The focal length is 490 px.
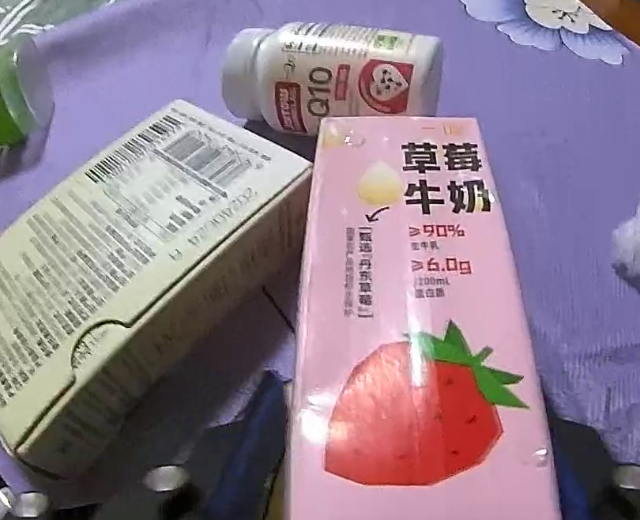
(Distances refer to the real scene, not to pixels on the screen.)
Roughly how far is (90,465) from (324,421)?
0.081 m

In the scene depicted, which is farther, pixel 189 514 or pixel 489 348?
pixel 489 348

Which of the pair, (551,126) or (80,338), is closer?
(80,338)

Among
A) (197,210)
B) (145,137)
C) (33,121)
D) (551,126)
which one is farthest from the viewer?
(33,121)

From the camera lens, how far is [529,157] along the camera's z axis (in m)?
0.188

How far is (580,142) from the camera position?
0.194 m

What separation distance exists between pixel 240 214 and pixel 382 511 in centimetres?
8.7

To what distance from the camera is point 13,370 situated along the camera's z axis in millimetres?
107

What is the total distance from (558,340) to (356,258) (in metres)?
0.072

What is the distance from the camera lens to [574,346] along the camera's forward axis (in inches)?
5.21

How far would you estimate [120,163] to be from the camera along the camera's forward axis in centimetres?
15.2

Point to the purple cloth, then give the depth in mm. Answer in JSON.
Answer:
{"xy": [595, 156], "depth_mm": 188}

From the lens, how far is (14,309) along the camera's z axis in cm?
11.9

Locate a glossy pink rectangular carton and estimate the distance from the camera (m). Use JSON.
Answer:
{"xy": [417, 330], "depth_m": 0.098}

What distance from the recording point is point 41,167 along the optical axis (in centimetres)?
21.0

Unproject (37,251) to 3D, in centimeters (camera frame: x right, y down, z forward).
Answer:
(-8.7, -0.3, 13.1)

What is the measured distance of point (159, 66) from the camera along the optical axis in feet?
0.837

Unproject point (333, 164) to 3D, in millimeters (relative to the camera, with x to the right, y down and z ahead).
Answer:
(3, -26, 132)

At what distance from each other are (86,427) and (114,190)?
7.2cm
